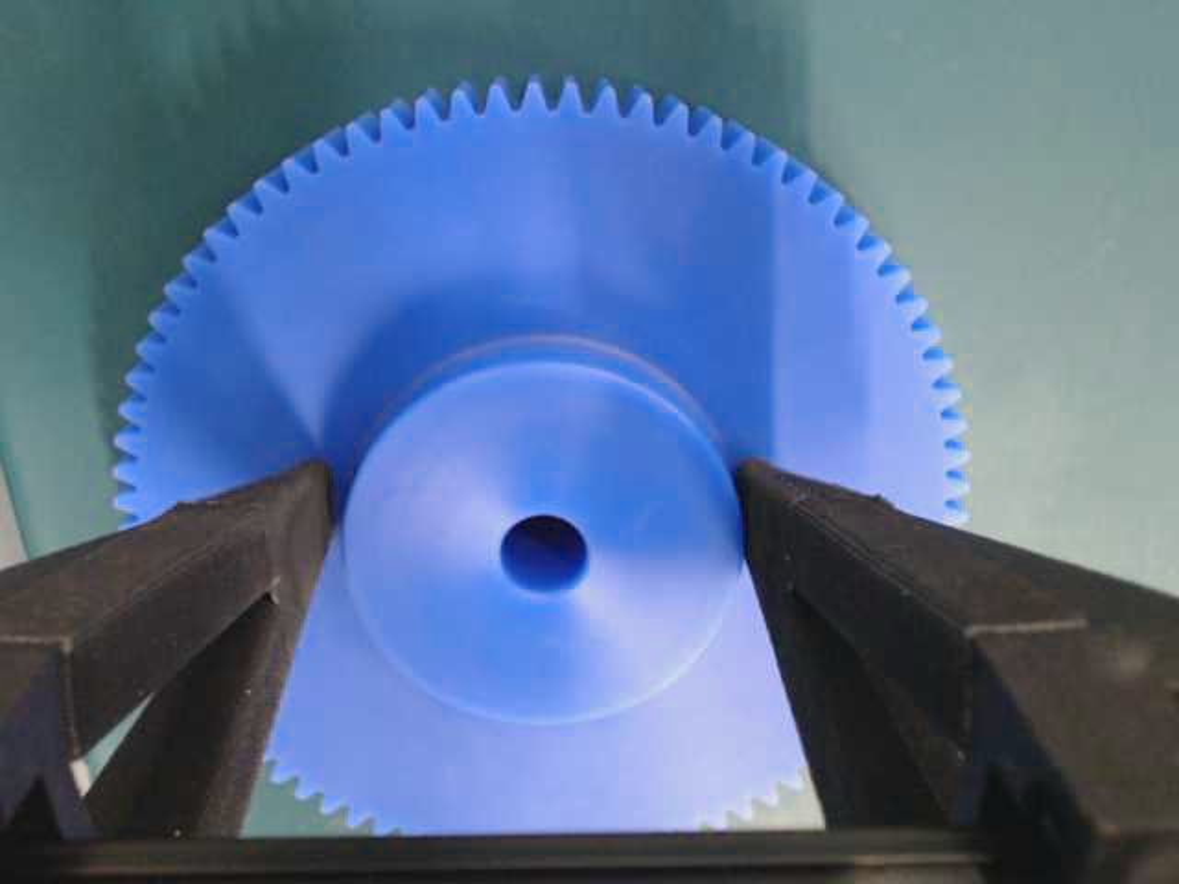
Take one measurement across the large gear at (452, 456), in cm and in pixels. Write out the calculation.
Real size: about 12.7 cm
Edge pixels: (120, 461), (965, 450)
Size in the image = sqrt((965 - 120)^2 + (461 - 450)^2) = 845 px
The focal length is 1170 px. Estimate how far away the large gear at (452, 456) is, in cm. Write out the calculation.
Depth = focal length * real size / size in the image = 1170 * 12.7 / 845 = 17.6 cm
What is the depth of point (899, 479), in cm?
17.8
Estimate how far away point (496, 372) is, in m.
0.162
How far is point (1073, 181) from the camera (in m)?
0.176
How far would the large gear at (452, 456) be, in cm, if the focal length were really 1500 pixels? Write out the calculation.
Depth = focal length * real size / size in the image = 1500 * 12.7 / 845 = 22.5 cm
